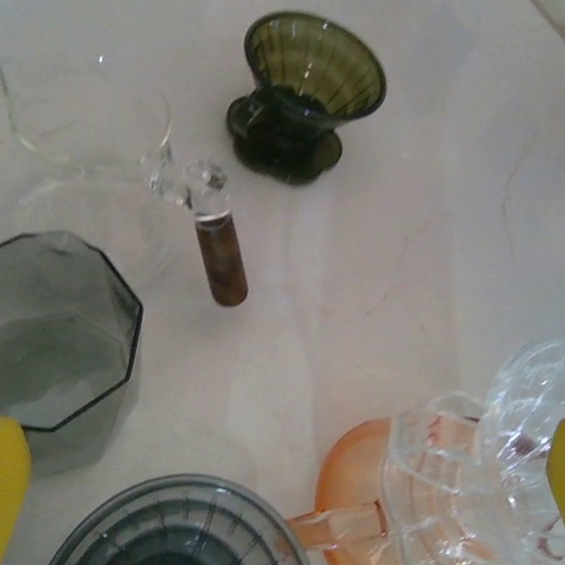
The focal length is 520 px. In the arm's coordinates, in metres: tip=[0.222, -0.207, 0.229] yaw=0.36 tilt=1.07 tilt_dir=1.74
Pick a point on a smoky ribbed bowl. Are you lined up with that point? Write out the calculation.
Smoky ribbed bowl: pixel (174, 528)
Where the gripper would land if lowered vertically: (167, 531)
Gap right in the image ≈ 0.004 m
Gap up in the image ≈ 0.002 m
Image right, in the arm's axes = (cos(yaw), sin(yaw)) = (cos(0.36), sin(0.36)) = (0.936, 0.352)
Image up, in the arm's axes = (-sin(yaw), cos(yaw)) = (-0.352, 0.936)
Move = gap right × image right + gap up × image up = 0.004 × (0.936, 0.352) + 0.002 × (-0.352, 0.936) = (0.003, 0.003) m
Target = tip + move = (0.222, -0.207) + (0.003, 0.003) = (0.225, -0.204) m
Length of the move = √(0.003² + 0.003²) = 0.004 m
Lined up (within 0.02 m)? 0.004 < 0.02, so yes
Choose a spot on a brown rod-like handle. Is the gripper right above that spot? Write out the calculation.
Brown rod-like handle: pixel (222, 258)
Where the gripper would land if lowered vertically: (167, 531)
Gap right in the image ≈ 0.013 m
Gap up in the image ≈ 0.129 m
Image right, in the arm's axes = (cos(yaw), sin(yaw)) = (cos(0.36), sin(0.36)) = (0.936, 0.352)
Image up, in the arm's axes = (-sin(yaw), cos(yaw)) = (-0.352, 0.936)
Move = gap right × image right + gap up × image up = 0.013 × (0.936, 0.352) + 0.129 × (-0.352, 0.936) = (-0.033, 0.125) m
Target = tip + move = (0.222, -0.207) + (-0.033, 0.125) = (0.189, -0.082) m
Length of the move = √((-0.033)² + 0.125²) = 0.129 m
Lined up (within 0.02 m)? 0.129 ≥ 0.02, so no
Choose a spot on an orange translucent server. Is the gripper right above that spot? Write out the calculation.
Orange translucent server: pixel (366, 505)
Where the gripper would land if lowered vertically: (167, 531)
Gap right in the image ≈ 0.087 m
Gap up in the image ≈ 0.012 m
Image right, in the arm's axes = (cos(yaw), sin(yaw)) = (cos(0.36), sin(0.36)) = (0.936, 0.352)
Image up, in the arm's axes = (-sin(yaw), cos(yaw)) = (-0.352, 0.936)
Move = gap right × image right + gap up × image up = 0.087 × (0.936, 0.352) + 0.012 × (-0.352, 0.936) = (0.077, 0.042) m
Target = tip + move = (0.222, -0.207) + (0.077, 0.042) = (0.299, -0.165) m
Length of the move = √(0.077² + 0.042²) = 0.088 m
Lined up (within 0.02 m)? 0.088 ≥ 0.02, so no
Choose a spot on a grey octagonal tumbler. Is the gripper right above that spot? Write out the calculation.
Grey octagonal tumbler: pixel (28, 346)
Where the gripper would land if lowered vertically: (167, 531)
Gap right in the image ≈ -0.081 m
Gap up in the image ≈ 0.095 m
Image right, in the arm's axes = (cos(yaw), sin(yaw)) = (cos(0.36), sin(0.36)) = (0.936, 0.352)
Image up, in the arm's axes = (-sin(yaw), cos(yaw)) = (-0.352, 0.936)
Move = gap right × image right + gap up × image up = -0.081 × (0.936, 0.352) + 0.095 × (-0.352, 0.936) = (-0.109, 0.060) m
Target = tip + move = (0.222, -0.207) + (-0.109, 0.060) = (0.113, -0.147) m
Length of the move = √((-0.109)² + 0.060²) = 0.124 m
Lined up (within 0.02 m)? 0.124 ≥ 0.02, so no
